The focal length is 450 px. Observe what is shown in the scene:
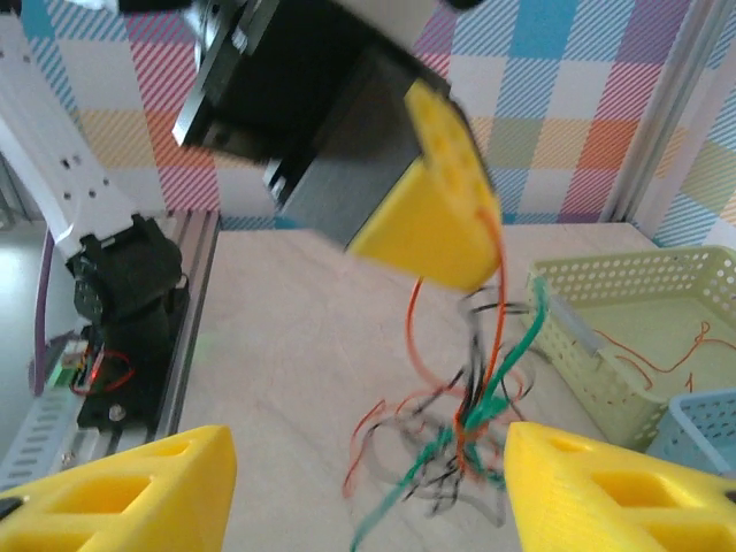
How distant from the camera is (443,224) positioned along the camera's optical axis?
12.5 centimetres

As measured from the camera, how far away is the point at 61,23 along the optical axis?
0.559 metres

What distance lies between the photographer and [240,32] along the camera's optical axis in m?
0.131

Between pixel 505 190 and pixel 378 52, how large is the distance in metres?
0.706

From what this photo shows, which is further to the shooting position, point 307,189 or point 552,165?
point 552,165

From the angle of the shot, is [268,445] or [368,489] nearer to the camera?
[368,489]

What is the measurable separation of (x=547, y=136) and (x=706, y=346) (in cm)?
39.5

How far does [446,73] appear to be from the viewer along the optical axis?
0.662 metres

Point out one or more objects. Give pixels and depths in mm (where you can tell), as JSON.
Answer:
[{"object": "cables", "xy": [476, 414]}, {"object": "orange cable", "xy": [684, 359]}, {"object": "green basket", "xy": [593, 374], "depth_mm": 430}]

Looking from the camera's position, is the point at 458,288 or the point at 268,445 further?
the point at 268,445

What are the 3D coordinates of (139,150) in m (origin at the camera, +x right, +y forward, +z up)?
(-0.330, 0.665, 0.189)

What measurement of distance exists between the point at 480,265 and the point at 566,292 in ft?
1.589

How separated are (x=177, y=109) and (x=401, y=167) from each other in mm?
620

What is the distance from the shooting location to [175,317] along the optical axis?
0.520m

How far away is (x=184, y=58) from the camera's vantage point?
0.601 metres

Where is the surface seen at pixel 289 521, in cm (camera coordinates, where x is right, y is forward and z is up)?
(-5.7, 35.2, -19.1)

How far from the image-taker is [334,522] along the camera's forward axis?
13.90 inches

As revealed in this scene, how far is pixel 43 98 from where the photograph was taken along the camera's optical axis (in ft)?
1.194
